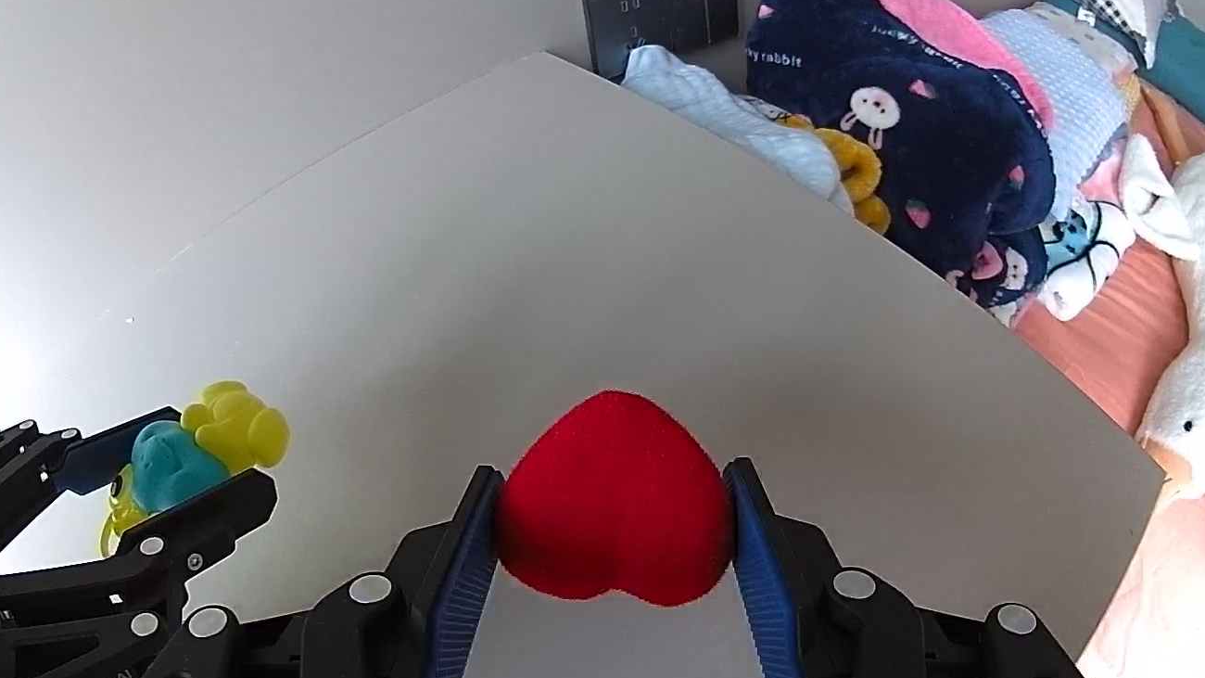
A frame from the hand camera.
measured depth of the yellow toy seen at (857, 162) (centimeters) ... 36.7
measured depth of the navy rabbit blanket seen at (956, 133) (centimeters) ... 34.2
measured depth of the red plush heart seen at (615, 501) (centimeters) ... 10.4
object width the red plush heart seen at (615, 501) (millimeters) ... 44
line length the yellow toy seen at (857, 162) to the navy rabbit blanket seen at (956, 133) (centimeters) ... 8.3
